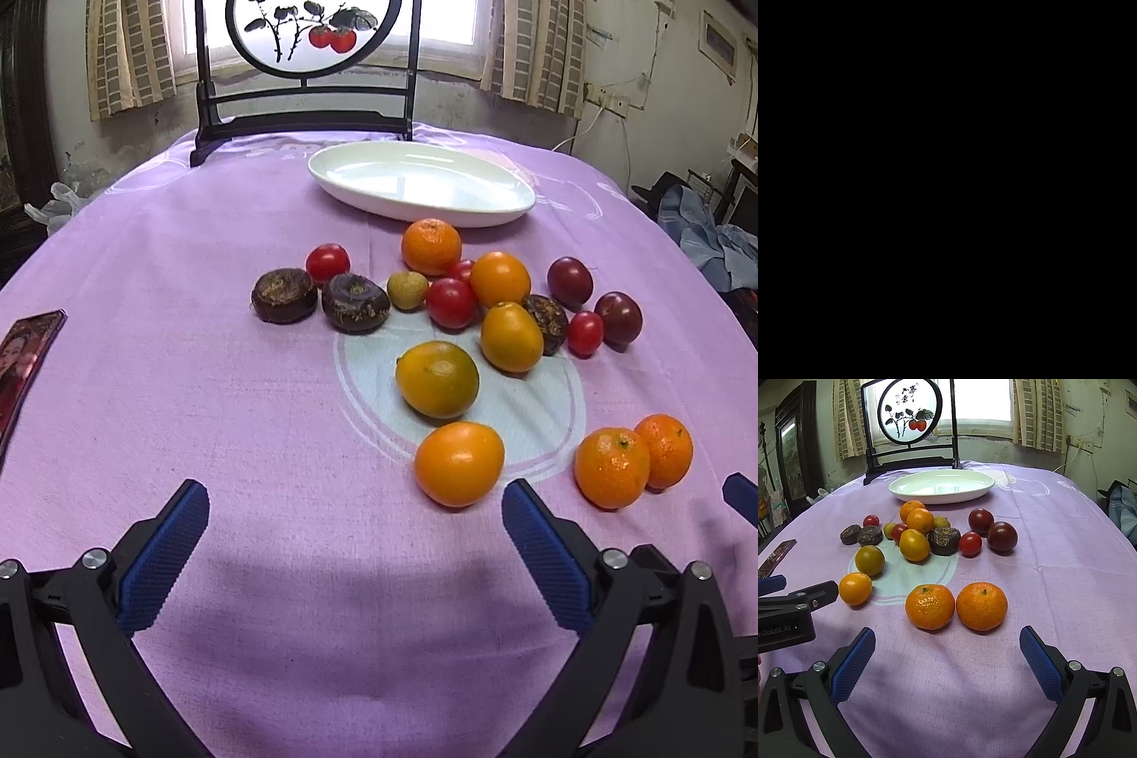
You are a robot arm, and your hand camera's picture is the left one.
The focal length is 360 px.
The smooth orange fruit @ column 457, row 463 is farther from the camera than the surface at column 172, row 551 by 2.3 inches.
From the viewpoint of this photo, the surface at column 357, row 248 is 11.0 inches away.
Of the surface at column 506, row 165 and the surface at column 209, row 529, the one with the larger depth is the surface at column 506, row 165.
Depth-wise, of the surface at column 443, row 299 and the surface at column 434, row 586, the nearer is the surface at column 434, row 586.
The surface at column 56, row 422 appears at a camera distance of 6.1 inches.
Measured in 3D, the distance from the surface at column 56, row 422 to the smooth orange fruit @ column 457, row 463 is 9.1 inches.
